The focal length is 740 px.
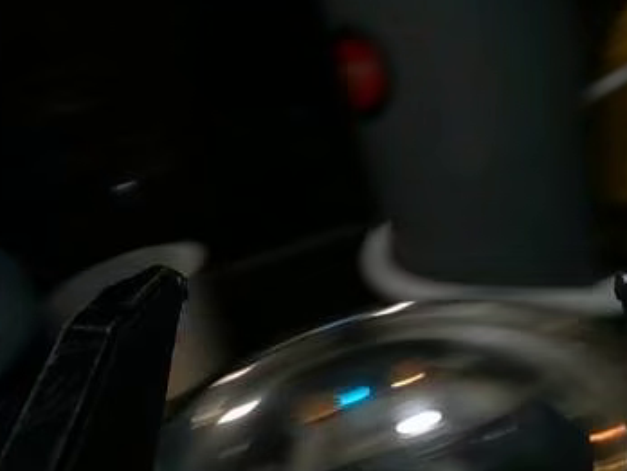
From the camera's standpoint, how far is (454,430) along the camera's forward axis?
0.246 m

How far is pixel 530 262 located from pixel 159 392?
0.956 feet

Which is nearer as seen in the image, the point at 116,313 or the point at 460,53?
the point at 116,313

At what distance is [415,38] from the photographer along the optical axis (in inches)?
12.60

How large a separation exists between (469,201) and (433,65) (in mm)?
67

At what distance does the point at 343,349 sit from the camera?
271 mm

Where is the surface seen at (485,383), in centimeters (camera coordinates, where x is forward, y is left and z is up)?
(25.0, -5.8, -5.0)

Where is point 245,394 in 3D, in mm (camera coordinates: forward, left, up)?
(262, 23, -55)

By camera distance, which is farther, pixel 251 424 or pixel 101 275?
pixel 101 275

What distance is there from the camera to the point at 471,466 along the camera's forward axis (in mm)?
237

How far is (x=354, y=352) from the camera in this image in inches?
10.62

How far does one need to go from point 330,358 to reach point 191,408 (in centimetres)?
5.1

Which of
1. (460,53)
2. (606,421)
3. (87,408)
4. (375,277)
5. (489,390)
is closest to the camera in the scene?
(87,408)

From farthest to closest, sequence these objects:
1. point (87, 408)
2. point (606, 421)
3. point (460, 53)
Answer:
point (460, 53) > point (606, 421) > point (87, 408)

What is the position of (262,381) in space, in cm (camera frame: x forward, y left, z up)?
(26.7, 1.8, -5.1)

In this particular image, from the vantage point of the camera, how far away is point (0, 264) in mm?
354

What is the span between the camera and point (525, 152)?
339mm

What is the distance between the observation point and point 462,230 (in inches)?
13.97

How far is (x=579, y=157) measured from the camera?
35.7 cm

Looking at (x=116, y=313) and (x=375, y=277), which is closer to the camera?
(x=116, y=313)

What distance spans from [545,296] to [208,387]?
0.176m

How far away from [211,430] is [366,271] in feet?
0.681

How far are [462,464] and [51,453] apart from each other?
0.629 feet
